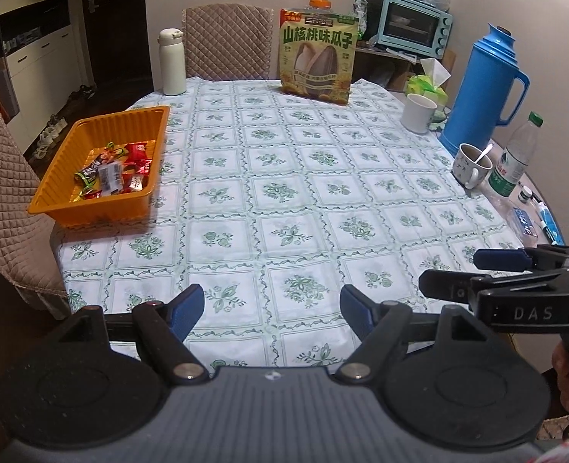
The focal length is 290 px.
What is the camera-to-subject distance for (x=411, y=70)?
4.023 feet

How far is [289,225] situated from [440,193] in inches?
12.64

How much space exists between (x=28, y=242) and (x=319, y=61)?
1.056m

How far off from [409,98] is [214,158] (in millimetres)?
498

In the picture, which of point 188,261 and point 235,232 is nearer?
point 188,261

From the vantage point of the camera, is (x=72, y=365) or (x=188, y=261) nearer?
(x=72, y=365)

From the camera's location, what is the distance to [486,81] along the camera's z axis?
0.450 m

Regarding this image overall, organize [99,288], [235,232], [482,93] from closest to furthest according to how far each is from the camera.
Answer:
[99,288], [235,232], [482,93]

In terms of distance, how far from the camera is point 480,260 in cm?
20.6

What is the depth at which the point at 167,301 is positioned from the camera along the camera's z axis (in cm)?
30.8

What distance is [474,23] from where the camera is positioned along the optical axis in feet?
2.974

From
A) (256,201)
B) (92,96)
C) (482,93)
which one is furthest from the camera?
(92,96)

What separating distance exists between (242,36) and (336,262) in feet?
4.024

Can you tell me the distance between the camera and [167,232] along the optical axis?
1.230 ft

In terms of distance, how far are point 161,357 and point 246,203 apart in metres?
0.371

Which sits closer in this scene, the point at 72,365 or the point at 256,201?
the point at 72,365

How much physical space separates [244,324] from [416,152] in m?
0.528

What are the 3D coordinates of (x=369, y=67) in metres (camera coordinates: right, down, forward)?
(0.517, -0.968, 1.446)

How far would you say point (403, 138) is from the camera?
2.037 ft

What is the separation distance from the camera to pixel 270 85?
74.6 cm

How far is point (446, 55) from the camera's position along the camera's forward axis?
1183mm

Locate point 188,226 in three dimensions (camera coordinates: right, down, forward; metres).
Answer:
(-0.134, -0.006, 0.384)

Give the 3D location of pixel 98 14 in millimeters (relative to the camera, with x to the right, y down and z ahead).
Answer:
(-1939, -2268, 1845)
